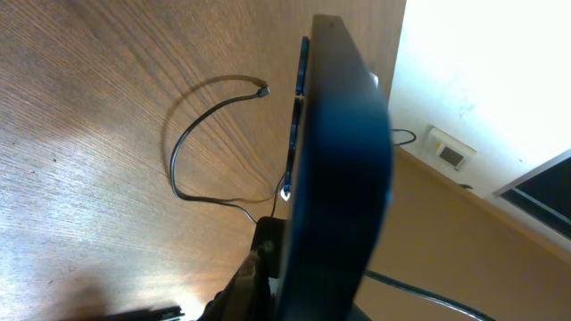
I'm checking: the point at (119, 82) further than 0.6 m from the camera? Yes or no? no
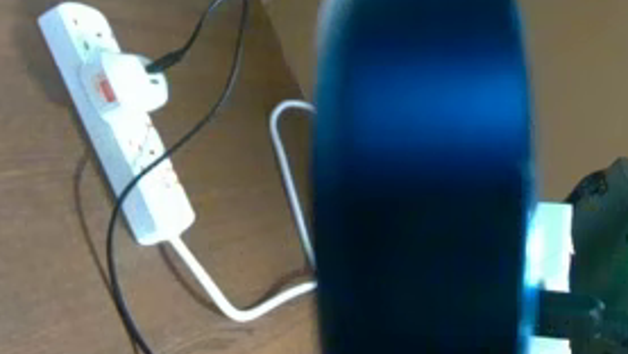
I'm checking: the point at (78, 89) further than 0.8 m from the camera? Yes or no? no
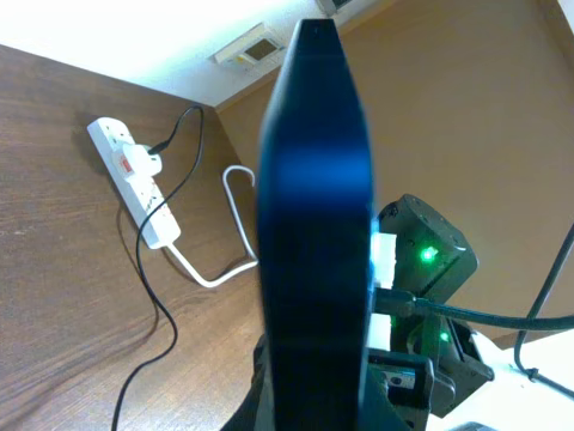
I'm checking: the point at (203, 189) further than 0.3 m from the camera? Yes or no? yes
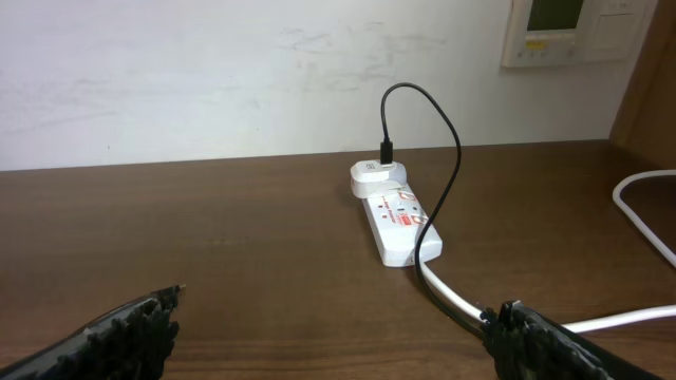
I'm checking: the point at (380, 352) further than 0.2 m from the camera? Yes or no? yes
